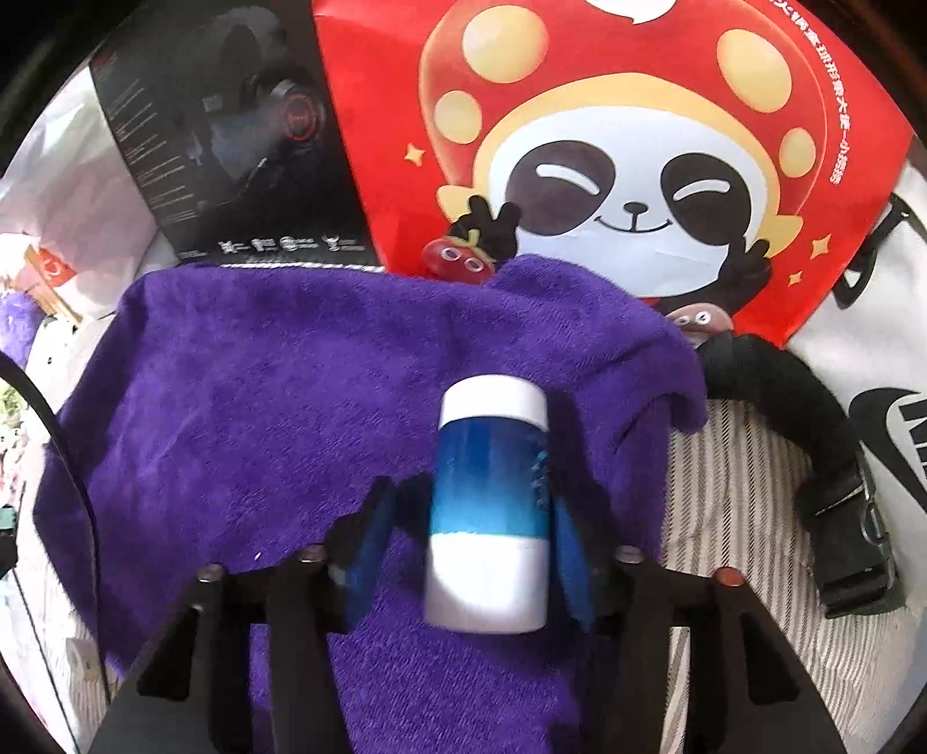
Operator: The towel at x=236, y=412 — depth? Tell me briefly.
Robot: About 0.146m.
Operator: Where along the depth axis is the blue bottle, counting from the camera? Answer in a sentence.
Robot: It's 0.092m away.
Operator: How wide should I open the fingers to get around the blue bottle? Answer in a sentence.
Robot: It measures about 0.033m.
